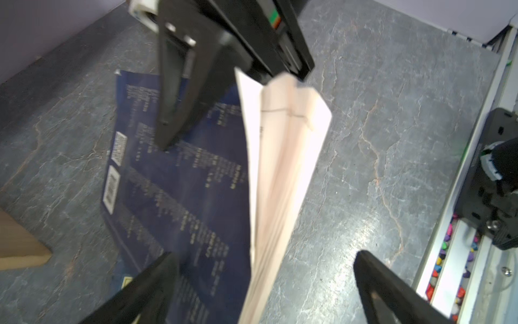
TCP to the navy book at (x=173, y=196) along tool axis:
2.9 centimetres.
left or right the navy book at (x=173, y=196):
Left.
